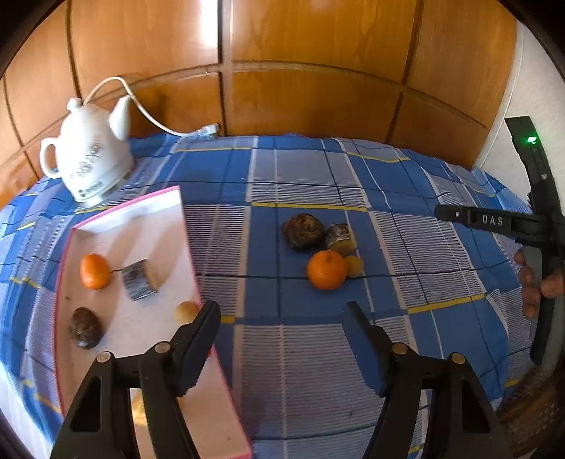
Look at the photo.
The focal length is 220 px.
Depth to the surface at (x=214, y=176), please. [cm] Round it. 32
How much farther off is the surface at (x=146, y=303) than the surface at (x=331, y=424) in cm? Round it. 5
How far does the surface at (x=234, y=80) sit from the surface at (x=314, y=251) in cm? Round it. 37
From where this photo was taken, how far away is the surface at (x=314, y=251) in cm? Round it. 24
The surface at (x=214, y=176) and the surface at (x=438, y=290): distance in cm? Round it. 36
